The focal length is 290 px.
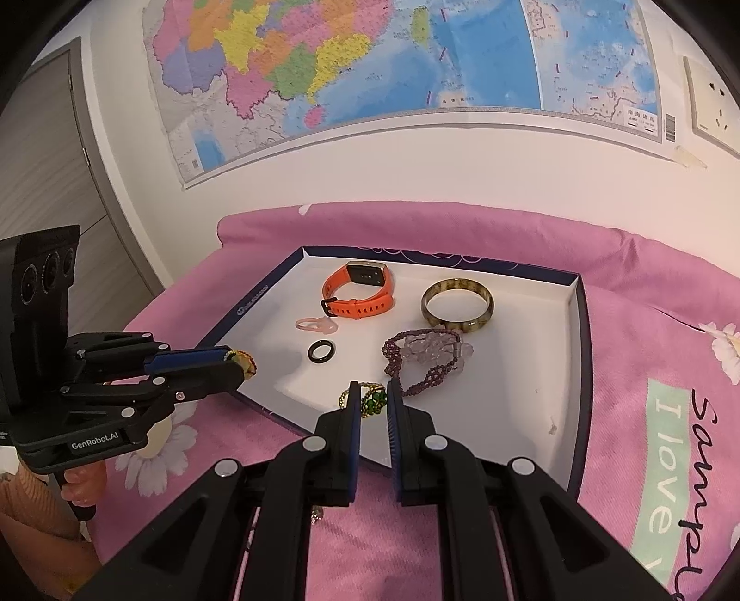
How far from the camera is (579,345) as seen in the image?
0.16m

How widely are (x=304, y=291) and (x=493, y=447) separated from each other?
242 millimetres

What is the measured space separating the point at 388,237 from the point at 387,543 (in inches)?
12.88

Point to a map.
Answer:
[352,70]

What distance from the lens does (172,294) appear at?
408 mm

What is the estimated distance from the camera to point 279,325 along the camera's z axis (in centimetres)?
27.1

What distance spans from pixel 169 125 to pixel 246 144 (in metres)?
0.33

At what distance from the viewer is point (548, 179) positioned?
0.22 m

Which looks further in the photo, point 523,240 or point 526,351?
point 523,240

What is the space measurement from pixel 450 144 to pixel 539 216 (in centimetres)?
12.2

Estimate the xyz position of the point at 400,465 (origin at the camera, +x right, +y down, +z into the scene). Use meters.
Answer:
(0.008, 0.041, 0.074)

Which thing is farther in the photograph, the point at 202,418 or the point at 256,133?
the point at 256,133

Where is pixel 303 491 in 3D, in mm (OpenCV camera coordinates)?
(-17, 43, 61)

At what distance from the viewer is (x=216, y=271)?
1.397 feet

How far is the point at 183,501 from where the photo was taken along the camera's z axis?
0.05 m

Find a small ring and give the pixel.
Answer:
(317, 511)

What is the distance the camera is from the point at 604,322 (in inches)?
7.08

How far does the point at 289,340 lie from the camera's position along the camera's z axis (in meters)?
0.25

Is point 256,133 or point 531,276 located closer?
point 531,276
